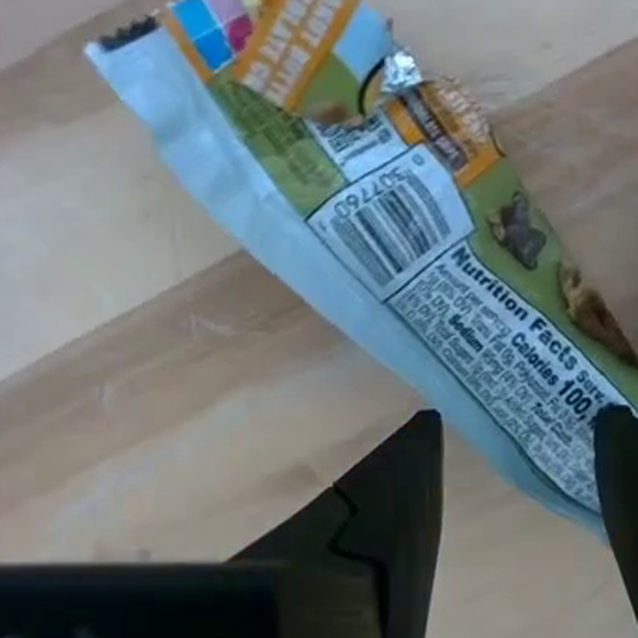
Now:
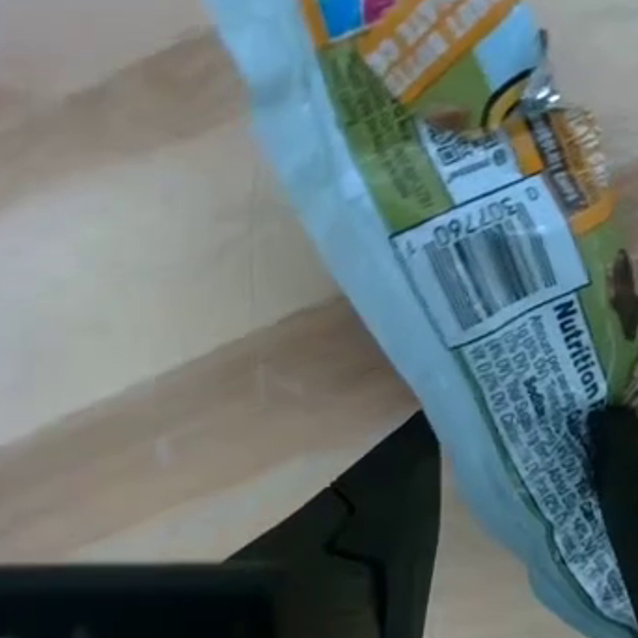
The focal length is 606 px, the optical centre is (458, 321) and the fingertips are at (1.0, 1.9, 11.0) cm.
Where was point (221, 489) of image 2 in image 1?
[166, 429]
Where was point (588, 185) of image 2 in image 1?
[467, 143]
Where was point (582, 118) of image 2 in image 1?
[450, 85]
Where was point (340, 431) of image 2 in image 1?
[275, 364]
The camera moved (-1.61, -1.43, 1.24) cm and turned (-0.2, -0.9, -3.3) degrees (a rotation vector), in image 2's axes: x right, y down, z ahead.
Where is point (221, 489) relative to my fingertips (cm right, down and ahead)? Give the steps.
Same point in image 1: (166, 429)
Lens distortion: small
Without the rotation = (166, 429) rotated by (0.2, 0.9, 3.3) degrees = (172, 409)
Disparity in y = 409 - 489 = -80 px
Pixels from centre = 409 - 321 = 88 px
Depth = (focal length * move down - pixels from centre * move ahead) / disparity = (606 * (-1.43) - 88 * 1.24) / (-80) = (-866.58 - 109.12) / (-80) = -975.7 / (-80) = 12.2 cm
Right of the camera = (x - centre x) * depth / focal length = (221 - 458) * 12.2 / 606 = -4.8 cm
Down from the camera = (y - centre y) * depth / focal length = (489 - 321) * 12.2 / 606 = 3.4 cm
From the fingertips = (right, down, depth) - fingertips = (-4.8, 3.4, 12.2) - (1.0, 1.9, 11.0) = (-5.8, 1.5, 1.2) cm
Would closing now pinch that exact spot? no
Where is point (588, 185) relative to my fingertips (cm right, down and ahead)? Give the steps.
Same point in image 1: (467, 143)
Lens distortion: small
Without the rotation = (467, 143) rotated by (0.2, 0.9, 3.3) degrees = (487, 142)
Disparity in x = 487 - 588 = -101 px
Pixels from centre = 487 - 458 = 29 px
Depth = (focal length * move right - pixels from centre * move ahead) / disparity = (606 * (-1.61) - 29 * 1.24) / (-101) = (-975.66 - 35.96) / (-101) = -1011.62 / (-101) = 10.0 cm
Right of the camera = (x - centre x) * depth / focal length = (588 - 458) * 10.0 / 606 = 2.1 cm
Down from the camera = (y - centre y) * depth / focal length = (185 - 321) * 10.0 / 606 = -2.2 cm
From the fingertips = (right, down, depth) - fingertips = (2.1, -2.2, 10.0) - (1.0, 1.9, 11.0) = (1.1, -4.1, -1.0) cm
Would closing now pinch that exact spot? no
